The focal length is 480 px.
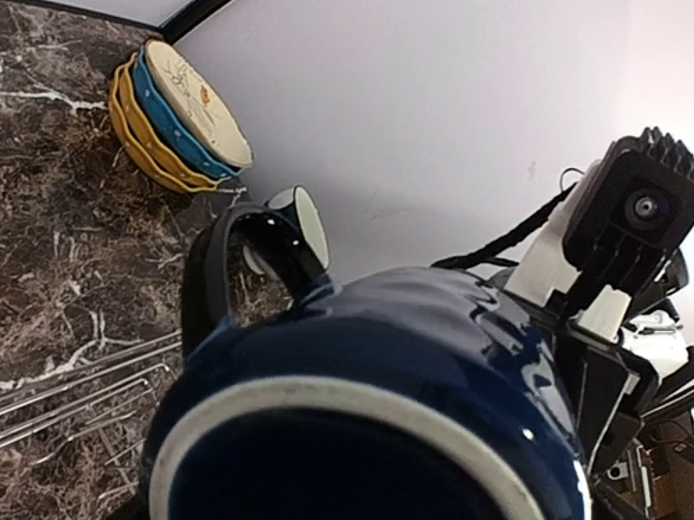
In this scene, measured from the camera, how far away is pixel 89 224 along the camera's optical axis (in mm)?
387

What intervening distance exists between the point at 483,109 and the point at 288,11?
347mm

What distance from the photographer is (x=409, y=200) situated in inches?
29.00

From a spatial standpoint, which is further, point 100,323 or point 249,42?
point 249,42

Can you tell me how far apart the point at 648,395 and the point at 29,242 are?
1.338 feet

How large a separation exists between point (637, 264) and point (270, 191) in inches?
26.91

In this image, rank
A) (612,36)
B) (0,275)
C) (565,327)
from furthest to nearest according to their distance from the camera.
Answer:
(612,36), (0,275), (565,327)

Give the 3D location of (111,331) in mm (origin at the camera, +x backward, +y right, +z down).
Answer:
(-361, -195, 59)

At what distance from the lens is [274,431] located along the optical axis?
0.211ft

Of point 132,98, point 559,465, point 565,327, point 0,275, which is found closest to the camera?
point 559,465

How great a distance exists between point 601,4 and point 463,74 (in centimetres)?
25.4

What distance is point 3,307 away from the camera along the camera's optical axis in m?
0.27

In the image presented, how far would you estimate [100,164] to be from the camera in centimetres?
43.2

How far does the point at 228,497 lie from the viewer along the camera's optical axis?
63mm

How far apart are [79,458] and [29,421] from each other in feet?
0.15

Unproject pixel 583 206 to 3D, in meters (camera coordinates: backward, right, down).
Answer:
(-0.145, 0.078, -0.018)

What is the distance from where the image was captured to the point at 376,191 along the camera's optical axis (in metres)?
0.74

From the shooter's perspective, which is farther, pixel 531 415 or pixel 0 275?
pixel 0 275

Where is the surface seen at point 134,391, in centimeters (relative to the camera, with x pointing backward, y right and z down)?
(-35.1, -17.3, 10.6)

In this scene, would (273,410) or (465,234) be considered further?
(465,234)

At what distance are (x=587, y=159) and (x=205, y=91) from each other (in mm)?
569

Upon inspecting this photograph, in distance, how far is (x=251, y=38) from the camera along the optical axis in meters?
0.72

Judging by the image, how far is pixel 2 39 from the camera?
1.144 ft
